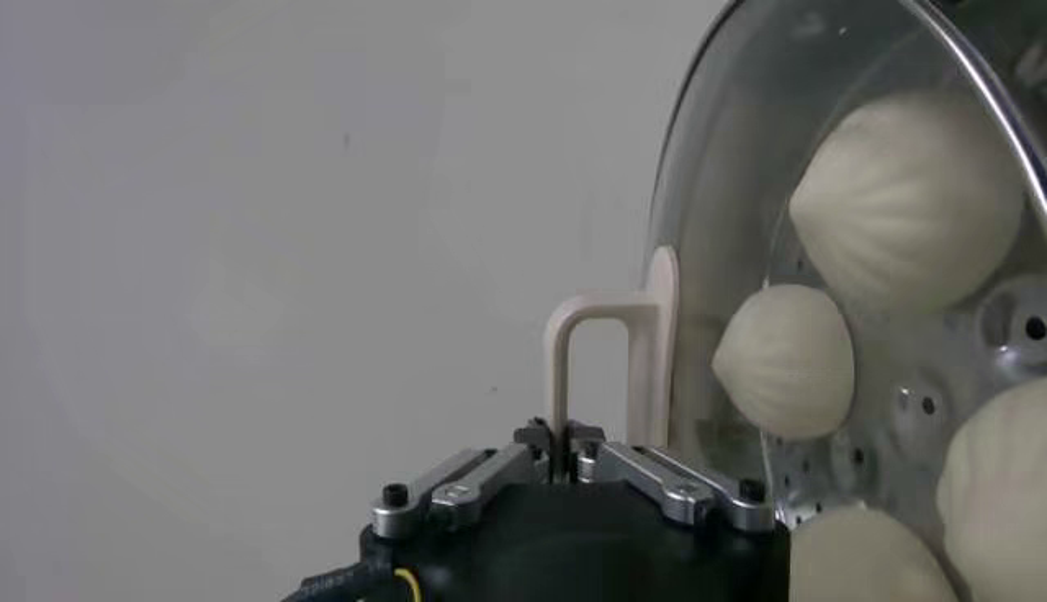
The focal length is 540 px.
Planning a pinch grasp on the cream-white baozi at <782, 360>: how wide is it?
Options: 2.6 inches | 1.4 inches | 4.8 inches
2.6 inches
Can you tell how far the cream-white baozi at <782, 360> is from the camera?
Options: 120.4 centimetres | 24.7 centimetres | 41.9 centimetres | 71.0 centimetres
24.7 centimetres
